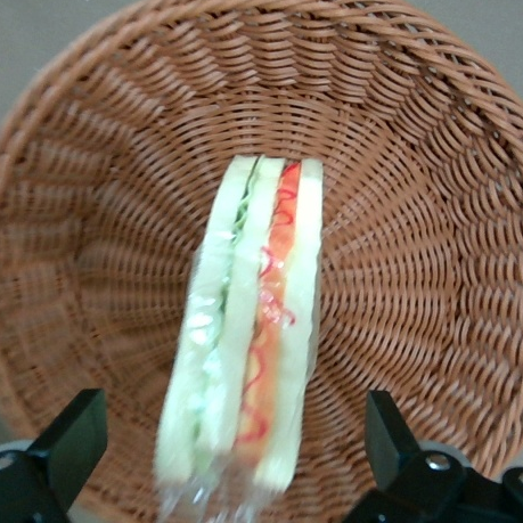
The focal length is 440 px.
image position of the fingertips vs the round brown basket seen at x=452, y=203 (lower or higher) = Lower.
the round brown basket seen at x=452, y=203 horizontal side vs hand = Right.
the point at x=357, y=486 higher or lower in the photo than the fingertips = Lower.
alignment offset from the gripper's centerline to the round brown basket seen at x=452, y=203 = 111 millimeters to the right, then 67 millimeters up.
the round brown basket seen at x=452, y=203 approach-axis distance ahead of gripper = 89 millimeters.
